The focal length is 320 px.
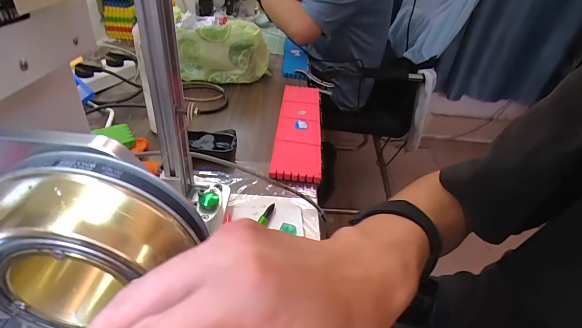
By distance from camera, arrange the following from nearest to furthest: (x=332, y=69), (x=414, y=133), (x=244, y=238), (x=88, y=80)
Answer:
(x=244, y=238) → (x=88, y=80) → (x=332, y=69) → (x=414, y=133)

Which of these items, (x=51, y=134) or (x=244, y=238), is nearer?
(x=244, y=238)

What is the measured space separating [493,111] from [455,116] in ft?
0.690

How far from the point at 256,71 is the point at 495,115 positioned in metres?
1.507

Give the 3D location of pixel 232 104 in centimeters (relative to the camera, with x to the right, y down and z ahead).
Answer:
(-12.6, -12.8, 69.4)

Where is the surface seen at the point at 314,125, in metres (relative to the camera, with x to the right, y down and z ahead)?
(0.046, -0.075, 0.627)

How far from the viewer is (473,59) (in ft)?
4.754

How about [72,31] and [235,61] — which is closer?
[72,31]

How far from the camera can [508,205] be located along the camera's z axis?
26.9 cm

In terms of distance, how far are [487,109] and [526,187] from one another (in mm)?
1689

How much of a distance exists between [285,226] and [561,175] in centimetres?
27.5

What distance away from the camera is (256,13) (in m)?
1.234

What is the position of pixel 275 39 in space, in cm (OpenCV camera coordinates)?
(-5.4, -43.3, 112.2)

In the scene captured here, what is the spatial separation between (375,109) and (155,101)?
0.893 m

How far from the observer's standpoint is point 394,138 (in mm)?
1153

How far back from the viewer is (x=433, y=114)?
5.438 ft

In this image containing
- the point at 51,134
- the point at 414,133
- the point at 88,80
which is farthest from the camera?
the point at 414,133

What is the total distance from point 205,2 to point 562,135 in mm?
1090

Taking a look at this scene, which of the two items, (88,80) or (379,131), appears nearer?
(88,80)

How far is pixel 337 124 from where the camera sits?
43.67 inches

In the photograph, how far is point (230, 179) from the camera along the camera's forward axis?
1.609ft

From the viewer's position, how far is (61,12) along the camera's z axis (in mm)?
275

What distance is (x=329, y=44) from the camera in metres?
0.976
